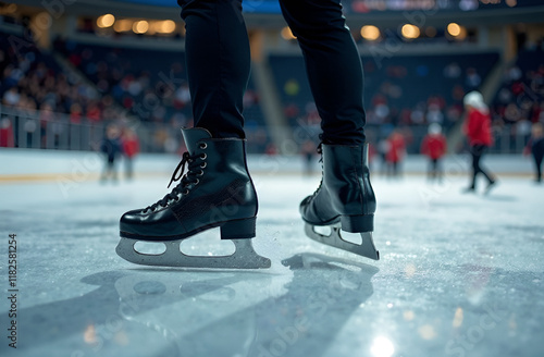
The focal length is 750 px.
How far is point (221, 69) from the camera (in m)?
1.47
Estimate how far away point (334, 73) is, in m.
1.59
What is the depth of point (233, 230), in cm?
146.2
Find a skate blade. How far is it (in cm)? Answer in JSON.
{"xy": [194, 261], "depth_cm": 146.5}
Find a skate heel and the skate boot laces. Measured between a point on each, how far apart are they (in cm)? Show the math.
Skate heel: at (238, 229), depth ≈ 146.2 cm
Skate boot laces: at (185, 180), depth ≈ 147.4 cm
Gap in the image plane ≈ 14.3 cm
Depth gap = 147.4 − 146.2 = 1.2 cm
Distance = √(gap in the image plane² + depth gap²) = √(14.3² + 1.2²) = 14.4 cm
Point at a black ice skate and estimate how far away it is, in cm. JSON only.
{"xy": [199, 208], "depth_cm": 146.4}
